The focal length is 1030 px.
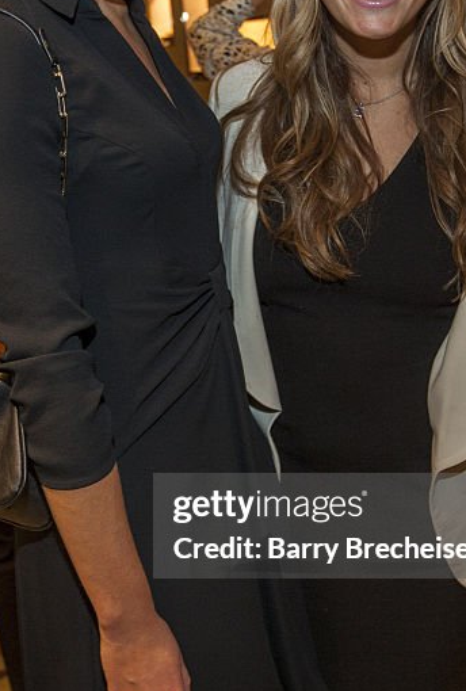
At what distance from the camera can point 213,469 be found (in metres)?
1.27

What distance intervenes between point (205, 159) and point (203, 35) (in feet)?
4.36

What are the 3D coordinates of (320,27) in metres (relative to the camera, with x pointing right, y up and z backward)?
(0.13, 0.48, -1.54)

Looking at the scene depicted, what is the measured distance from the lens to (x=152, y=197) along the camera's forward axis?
3.65ft

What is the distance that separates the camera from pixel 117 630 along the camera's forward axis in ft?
3.77

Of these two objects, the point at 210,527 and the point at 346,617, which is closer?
the point at 210,527

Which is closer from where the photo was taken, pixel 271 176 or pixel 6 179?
pixel 6 179

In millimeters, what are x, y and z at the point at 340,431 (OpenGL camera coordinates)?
(152, -121, -1464)

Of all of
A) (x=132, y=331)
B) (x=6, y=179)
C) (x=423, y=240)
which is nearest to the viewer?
(x=6, y=179)

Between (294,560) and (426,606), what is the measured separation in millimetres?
202

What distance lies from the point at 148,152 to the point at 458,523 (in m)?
0.73

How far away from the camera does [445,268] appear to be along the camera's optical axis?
143cm

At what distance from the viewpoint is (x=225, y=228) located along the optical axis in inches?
58.0

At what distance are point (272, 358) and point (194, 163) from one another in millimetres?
403

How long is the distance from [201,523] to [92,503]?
0.21 meters

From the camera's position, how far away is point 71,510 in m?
1.08

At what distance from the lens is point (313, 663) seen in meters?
1.50

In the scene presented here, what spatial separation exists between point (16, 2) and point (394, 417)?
758 mm

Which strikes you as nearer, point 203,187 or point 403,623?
point 203,187

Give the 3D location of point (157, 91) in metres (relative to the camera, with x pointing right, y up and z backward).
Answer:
(-0.09, 0.30, -1.19)

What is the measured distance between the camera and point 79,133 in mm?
1048

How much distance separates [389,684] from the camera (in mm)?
1484

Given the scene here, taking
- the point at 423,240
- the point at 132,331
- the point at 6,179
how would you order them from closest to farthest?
the point at 6,179 → the point at 132,331 → the point at 423,240
